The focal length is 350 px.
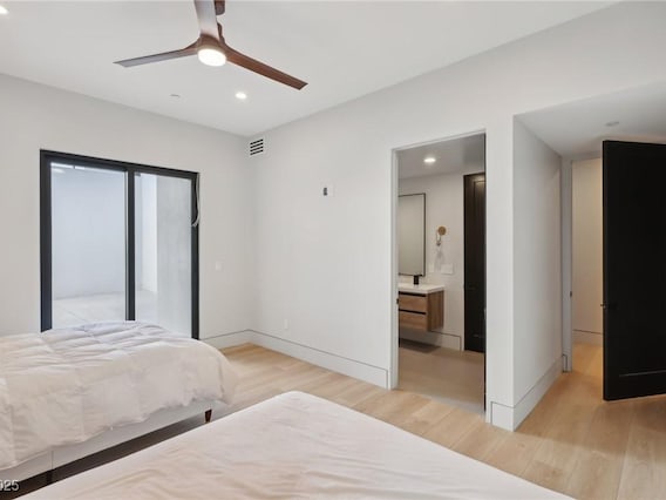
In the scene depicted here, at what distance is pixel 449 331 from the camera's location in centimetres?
501

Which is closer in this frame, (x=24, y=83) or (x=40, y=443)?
(x=40, y=443)

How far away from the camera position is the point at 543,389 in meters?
3.41

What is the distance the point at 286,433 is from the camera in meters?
1.42

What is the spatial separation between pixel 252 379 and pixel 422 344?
2607 mm

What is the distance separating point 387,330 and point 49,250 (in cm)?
349

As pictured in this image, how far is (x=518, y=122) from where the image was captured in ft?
9.22

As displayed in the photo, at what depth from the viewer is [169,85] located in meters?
3.45

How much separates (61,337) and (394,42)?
137 inches

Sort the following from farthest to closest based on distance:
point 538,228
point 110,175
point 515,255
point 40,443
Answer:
point 110,175 > point 538,228 > point 515,255 > point 40,443

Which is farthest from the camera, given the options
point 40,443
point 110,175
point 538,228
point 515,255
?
point 110,175

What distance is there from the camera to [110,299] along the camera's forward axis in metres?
4.08

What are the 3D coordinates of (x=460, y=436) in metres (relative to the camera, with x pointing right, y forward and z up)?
(0.95, 2.67, -1.39)

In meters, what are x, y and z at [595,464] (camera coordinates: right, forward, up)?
(1.70, 2.33, -1.39)

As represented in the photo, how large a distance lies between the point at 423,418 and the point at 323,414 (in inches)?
67.1

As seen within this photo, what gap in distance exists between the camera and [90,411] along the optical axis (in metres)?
2.07

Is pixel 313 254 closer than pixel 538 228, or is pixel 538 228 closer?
pixel 538 228

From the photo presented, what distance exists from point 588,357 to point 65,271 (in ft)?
20.5

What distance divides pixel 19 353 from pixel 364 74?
344 cm

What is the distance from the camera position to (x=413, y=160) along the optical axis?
4342mm

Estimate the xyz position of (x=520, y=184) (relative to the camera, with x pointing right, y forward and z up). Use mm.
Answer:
(1495, 2860, 521)

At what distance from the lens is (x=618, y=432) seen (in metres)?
2.71
